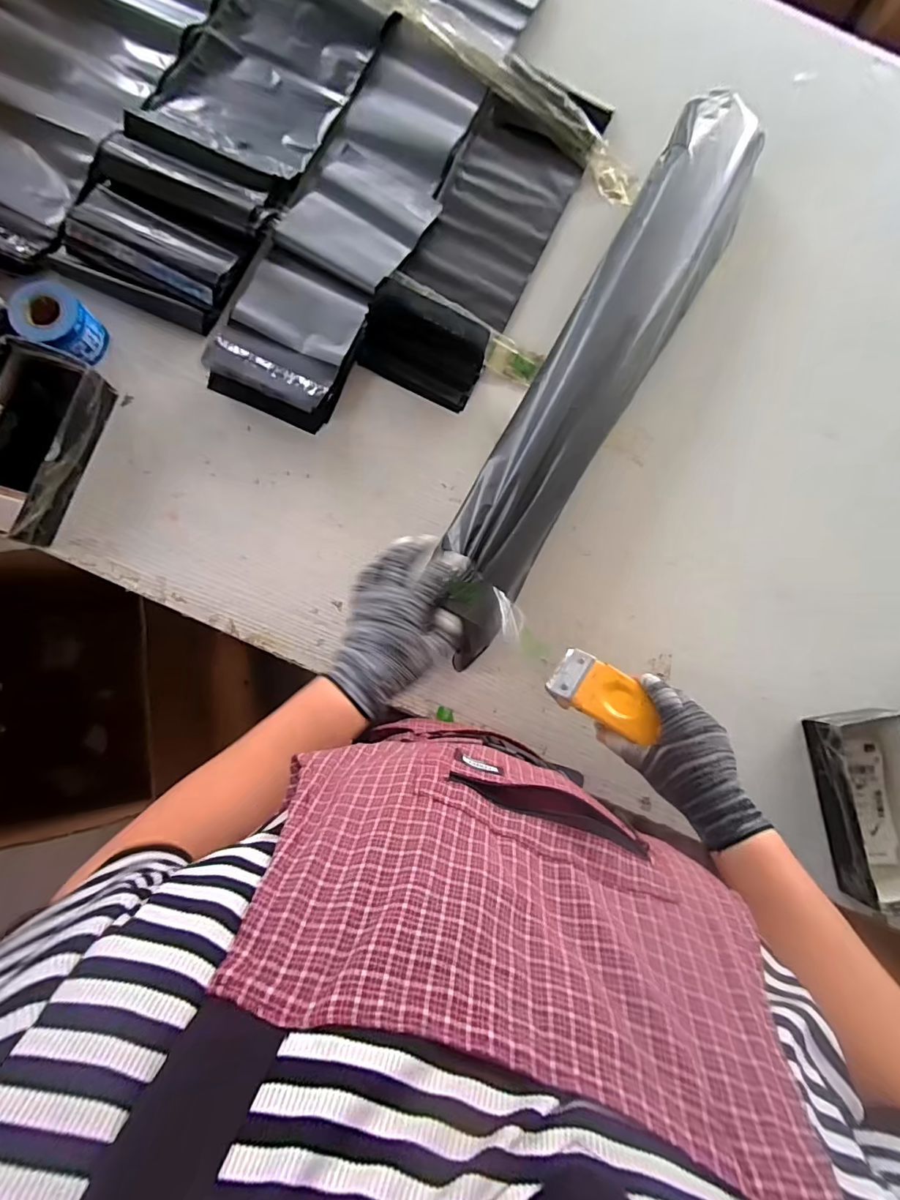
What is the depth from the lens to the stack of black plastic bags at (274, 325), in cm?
60.2
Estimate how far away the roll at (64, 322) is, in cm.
57.5
